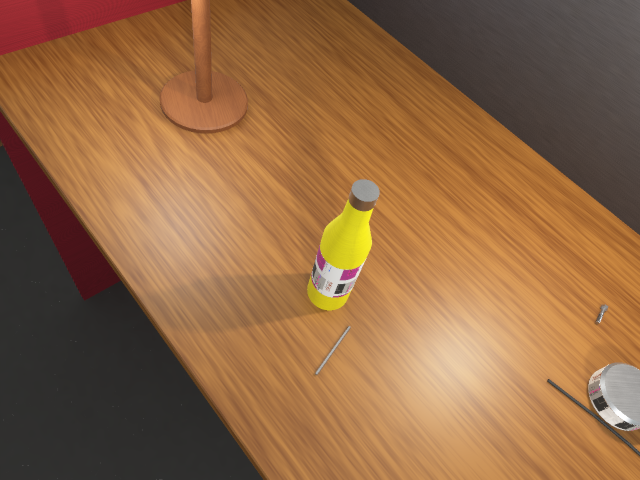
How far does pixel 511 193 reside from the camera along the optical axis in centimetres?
88.2

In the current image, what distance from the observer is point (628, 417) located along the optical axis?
2.119 feet

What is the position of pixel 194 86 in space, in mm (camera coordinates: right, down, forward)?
(-221, -270, 881)

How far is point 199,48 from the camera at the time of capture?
2.538 ft

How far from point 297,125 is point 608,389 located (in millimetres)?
625

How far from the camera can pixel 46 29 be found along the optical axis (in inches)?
34.95

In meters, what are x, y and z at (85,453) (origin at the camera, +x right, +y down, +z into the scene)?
(-0.628, 0.571, 1.340)

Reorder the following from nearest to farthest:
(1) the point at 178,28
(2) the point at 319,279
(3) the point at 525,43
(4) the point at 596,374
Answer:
(2) the point at 319,279 → (4) the point at 596,374 → (3) the point at 525,43 → (1) the point at 178,28

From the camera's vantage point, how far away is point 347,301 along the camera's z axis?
71.3 centimetres

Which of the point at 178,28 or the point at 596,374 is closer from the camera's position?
the point at 596,374

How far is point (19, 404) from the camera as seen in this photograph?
137.9cm

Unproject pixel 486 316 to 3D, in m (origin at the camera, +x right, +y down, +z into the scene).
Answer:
(0.245, 0.112, 0.736)

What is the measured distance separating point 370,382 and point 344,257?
18.3 cm

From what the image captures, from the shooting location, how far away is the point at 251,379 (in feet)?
2.068

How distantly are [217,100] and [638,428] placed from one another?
80.2cm

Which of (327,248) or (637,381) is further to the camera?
(637,381)

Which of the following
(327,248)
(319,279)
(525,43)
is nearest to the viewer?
(327,248)

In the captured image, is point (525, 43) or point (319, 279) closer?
point (319, 279)

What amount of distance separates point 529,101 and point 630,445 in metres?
0.581

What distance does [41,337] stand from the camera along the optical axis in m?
1.487

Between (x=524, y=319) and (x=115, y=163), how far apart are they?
667 mm

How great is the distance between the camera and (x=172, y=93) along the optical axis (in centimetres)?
86.3

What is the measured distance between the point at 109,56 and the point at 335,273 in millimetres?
622
